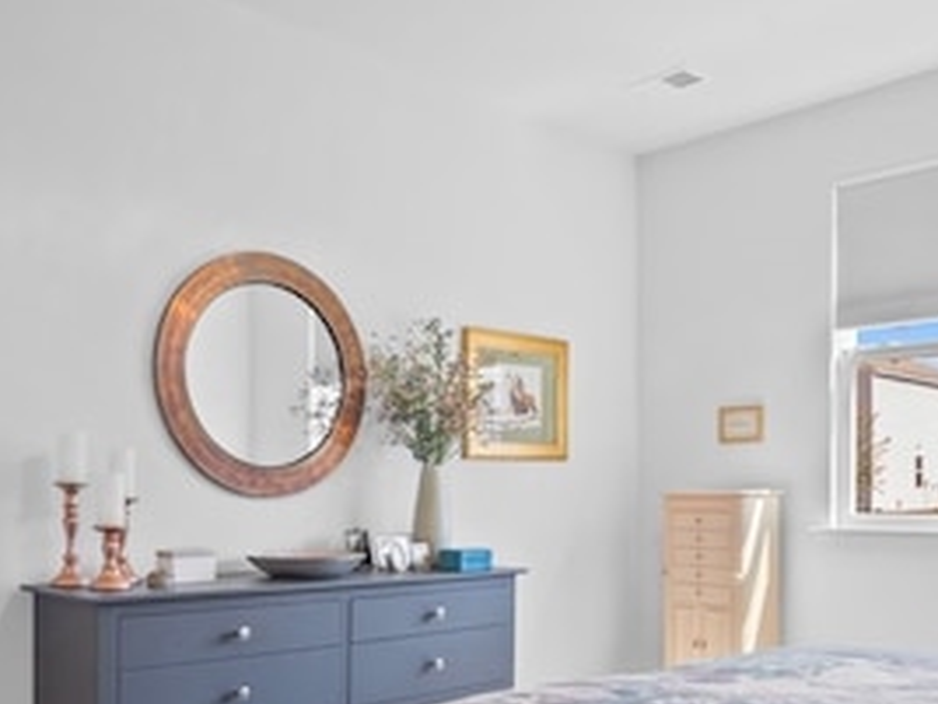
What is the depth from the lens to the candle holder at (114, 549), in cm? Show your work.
Opposite edges: (121, 495), (113, 591)
True span across the view ~ 27.9 cm
Apparent span = sqrt((121 - 113)**2 + (591 - 495)**2) = 96 px
Focal length ~ 1050 px
Depth = focal length * true span / apparent span = 1050 * 27.9 / 96 = 305.2 cm
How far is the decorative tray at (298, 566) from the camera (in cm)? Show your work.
Opposite edges: (249, 564), (364, 564)
True span across the view ~ 36.9 cm
Apparent span = 364 - 249 = 115 px
Depth = focal length * true span / apparent span = 1050 * 36.9 / 115 = 336.9 cm
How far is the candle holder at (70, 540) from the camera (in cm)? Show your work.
Opposite edges: (67, 481), (67, 589)
True span across the view ~ 31.5 cm
Apparent span = 589 - 481 = 108 px
Depth = focal length * true span / apparent span = 1050 * 31.5 / 108 = 306.2 cm
